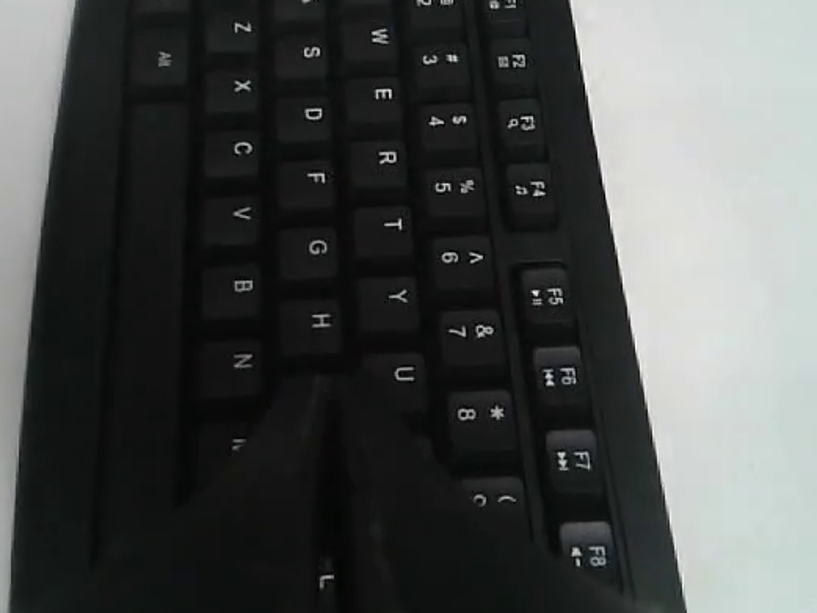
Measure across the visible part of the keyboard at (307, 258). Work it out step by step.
True size ≈ 14.5 cm
Edges: (42, 248), (617, 270)
Apparent size = √((617 − 42)² + (270 − 248)²) = 575 px
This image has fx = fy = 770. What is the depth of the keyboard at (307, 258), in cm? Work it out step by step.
Depth = focal length × true size / apparent size = 770 × 14.5 / 575 = 19.4 cm
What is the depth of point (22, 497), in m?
0.179
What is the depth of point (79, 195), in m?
0.203
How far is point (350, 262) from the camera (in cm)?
19.3
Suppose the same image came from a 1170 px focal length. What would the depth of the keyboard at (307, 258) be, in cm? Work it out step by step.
Depth = focal length × true size / apparent size = 1170 × 14.5 / 575 = 29.5 cm
